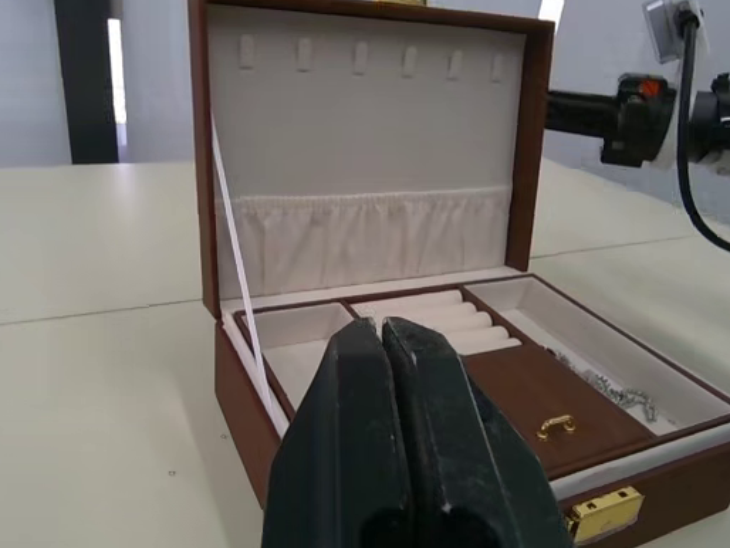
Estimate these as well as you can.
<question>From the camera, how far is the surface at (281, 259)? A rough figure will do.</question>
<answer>331 mm</answer>
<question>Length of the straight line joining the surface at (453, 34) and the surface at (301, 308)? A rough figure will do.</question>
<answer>193 mm</answer>
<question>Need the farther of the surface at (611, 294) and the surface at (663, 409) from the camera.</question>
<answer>the surface at (611, 294)</answer>
